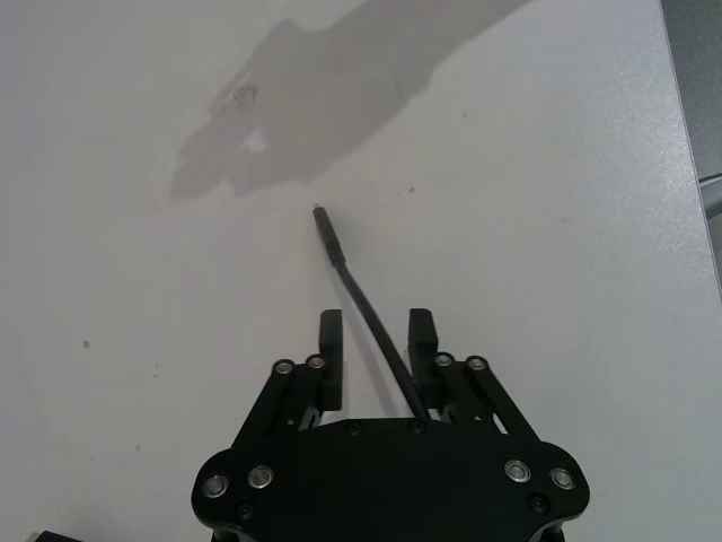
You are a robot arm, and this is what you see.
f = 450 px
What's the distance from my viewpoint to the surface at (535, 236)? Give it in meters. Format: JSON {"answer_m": 0.216}
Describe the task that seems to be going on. The gripper seems to be lined up to pick up a thin, dark, stick-like object from a white surface.
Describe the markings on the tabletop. A few small dark specks
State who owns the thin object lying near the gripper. I can't tell who owns it from the photo.
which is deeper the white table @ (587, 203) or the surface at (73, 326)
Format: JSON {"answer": "surface at (73, 326)"}
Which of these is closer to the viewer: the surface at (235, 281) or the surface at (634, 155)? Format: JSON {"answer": "surface at (634, 155)"}
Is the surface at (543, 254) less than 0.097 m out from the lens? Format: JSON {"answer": false}
